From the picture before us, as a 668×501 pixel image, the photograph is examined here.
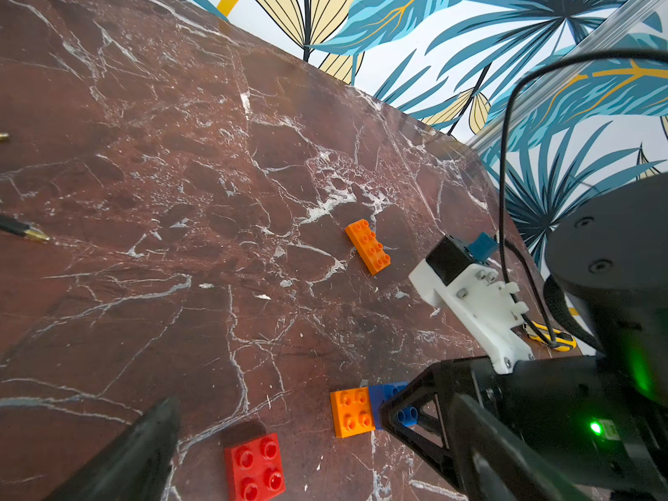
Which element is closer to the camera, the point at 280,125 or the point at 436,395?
the point at 436,395

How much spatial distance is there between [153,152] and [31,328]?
0.528 feet

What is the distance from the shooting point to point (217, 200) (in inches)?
10.45

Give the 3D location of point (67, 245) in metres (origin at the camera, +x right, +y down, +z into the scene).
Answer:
(-0.187, -0.003, 0.181)

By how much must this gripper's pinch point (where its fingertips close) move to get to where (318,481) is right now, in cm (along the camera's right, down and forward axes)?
(-0.5, 11.1, 11.4)

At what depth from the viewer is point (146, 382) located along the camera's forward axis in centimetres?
17.5

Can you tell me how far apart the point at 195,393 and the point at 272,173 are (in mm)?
226

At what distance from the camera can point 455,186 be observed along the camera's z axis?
0.61 meters

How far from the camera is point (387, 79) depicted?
23.15 inches

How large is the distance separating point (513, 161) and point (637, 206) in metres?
0.74

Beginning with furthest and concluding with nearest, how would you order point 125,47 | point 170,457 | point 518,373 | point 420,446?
1. point 125,47
2. point 420,446
3. point 518,373
4. point 170,457

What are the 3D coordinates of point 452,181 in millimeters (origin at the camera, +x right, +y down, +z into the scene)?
(246, -136, 609)

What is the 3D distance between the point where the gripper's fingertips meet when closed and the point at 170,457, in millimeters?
48

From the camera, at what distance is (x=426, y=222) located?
472 millimetres

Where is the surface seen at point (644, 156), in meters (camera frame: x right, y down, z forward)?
(0.570, -0.163, 0.565)

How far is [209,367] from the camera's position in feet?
0.66

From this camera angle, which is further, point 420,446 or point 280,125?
point 280,125

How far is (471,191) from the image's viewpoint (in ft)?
2.11

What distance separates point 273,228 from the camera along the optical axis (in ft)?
0.95

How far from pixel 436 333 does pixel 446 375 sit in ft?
0.64

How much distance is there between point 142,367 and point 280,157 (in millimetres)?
254

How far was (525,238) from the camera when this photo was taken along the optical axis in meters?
0.71

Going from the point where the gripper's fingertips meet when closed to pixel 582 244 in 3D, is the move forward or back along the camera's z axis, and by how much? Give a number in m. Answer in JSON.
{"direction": "forward", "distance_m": 0.024}

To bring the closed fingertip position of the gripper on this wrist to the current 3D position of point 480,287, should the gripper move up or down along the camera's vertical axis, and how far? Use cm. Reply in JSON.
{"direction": "up", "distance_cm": 2.6}

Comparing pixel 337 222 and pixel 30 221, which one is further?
pixel 337 222

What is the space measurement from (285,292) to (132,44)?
30.6 centimetres

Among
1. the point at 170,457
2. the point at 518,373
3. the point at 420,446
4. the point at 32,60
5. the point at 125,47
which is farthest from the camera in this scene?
the point at 125,47
